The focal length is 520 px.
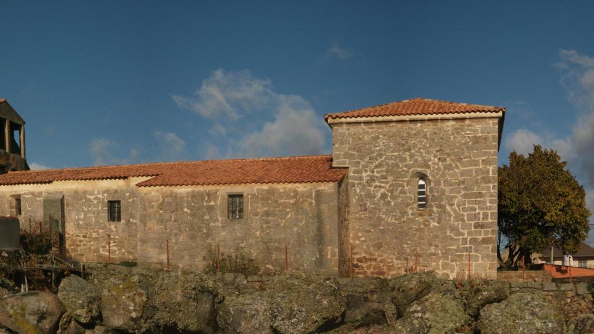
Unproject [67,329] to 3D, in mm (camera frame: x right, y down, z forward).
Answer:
(-7596, 5368, 17156)

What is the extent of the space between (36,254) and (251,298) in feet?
29.5

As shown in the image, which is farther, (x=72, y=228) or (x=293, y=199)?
(x=72, y=228)

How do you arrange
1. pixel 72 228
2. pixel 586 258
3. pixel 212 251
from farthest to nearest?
pixel 586 258 > pixel 72 228 > pixel 212 251

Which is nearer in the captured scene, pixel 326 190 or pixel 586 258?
pixel 326 190

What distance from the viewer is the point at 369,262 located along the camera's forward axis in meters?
20.0

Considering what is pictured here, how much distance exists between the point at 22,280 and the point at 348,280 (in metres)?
11.6

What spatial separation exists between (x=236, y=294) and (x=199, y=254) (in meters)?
3.26

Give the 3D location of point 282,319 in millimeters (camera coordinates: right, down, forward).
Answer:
(-468, 4839, 16406)

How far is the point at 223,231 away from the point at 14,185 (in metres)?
12.2

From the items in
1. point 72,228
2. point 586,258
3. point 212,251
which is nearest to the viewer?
point 212,251

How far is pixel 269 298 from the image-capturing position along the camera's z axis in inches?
669

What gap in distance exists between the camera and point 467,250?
1927 cm

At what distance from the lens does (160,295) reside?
1712cm

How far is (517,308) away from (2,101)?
89.1 feet

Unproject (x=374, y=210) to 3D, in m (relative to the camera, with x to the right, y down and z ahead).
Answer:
(3.01, 1.70, 20.16)

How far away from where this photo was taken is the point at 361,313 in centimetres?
1722

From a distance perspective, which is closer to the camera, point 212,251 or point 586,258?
point 212,251

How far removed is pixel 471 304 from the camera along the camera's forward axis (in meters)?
16.9

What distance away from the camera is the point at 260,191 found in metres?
20.2

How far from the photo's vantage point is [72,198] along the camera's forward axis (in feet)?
79.7

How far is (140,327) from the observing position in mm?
16703

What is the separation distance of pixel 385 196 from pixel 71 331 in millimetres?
12085
